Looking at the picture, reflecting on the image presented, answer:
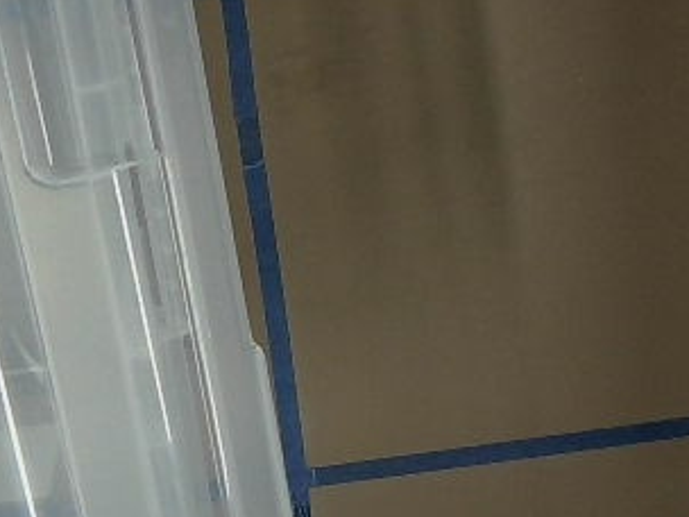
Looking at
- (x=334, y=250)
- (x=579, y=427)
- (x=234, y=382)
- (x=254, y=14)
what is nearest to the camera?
(x=234, y=382)

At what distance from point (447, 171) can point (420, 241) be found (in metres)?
0.035

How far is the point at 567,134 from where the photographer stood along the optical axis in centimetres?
48.3

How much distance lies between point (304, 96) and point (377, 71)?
0.034 metres

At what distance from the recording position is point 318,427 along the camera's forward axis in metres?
0.510

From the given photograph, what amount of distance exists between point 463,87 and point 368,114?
0.144 feet

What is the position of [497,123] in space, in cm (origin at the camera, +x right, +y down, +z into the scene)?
(6.8, -6.1, 47.8)

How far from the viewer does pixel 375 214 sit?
1.587ft

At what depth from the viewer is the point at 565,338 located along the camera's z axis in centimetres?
51.0

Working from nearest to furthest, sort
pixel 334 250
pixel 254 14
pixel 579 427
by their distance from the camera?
pixel 254 14, pixel 334 250, pixel 579 427

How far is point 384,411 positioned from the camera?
1.677 feet

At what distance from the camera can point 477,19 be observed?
0.464 metres

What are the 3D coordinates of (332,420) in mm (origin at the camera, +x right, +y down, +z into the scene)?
(-6, 76, 510)

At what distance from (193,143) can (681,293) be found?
0.940ft

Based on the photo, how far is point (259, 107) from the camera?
465mm

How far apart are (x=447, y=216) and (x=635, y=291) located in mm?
96

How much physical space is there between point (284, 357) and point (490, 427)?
0.105 m

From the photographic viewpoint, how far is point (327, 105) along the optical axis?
468mm

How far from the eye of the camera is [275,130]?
468mm

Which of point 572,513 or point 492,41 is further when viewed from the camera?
point 572,513

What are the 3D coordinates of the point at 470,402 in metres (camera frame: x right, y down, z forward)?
(0.059, 0.068, 0.514)

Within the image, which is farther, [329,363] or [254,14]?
[329,363]
